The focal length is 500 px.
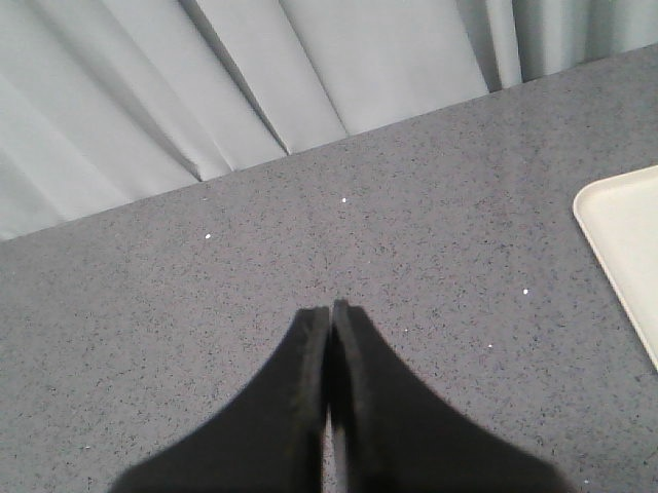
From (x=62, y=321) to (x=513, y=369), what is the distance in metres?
0.541

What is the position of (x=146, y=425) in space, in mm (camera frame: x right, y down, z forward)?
(-181, 199, 501)

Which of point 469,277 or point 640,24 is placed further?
point 640,24

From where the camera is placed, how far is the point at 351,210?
0.598m

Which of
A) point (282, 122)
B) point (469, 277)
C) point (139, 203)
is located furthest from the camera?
point (139, 203)

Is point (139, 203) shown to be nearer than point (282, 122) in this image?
No

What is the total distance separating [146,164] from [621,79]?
0.613 metres

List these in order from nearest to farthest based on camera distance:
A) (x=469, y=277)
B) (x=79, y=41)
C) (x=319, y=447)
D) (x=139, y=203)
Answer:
(x=319, y=447)
(x=469, y=277)
(x=79, y=41)
(x=139, y=203)

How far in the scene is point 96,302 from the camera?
645 mm

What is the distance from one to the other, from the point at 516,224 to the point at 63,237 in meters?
0.646

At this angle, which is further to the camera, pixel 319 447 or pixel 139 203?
pixel 139 203

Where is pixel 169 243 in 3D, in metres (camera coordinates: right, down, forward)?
(-0.214, 0.027, 0.672)

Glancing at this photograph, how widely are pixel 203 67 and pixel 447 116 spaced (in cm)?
30.8

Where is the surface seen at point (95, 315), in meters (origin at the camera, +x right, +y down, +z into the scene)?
(-0.291, 0.114, 0.631)

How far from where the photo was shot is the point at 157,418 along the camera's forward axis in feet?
1.647

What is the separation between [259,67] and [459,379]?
40.6 cm

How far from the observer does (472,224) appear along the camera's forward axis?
52.4 cm

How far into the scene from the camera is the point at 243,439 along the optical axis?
6.6 cm

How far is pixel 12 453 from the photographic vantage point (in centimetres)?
53.5

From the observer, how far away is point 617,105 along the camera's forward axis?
562 mm

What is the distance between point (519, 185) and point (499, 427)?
10.07 inches

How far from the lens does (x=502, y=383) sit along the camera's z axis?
40.9cm

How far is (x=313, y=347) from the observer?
0.098 meters
